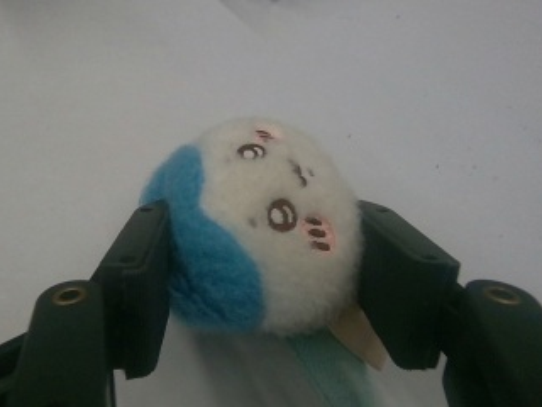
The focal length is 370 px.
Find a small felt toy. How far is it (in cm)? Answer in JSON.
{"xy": [253, 190], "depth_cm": 7.5}
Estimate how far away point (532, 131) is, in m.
0.161
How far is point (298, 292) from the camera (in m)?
0.074
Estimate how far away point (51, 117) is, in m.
0.172
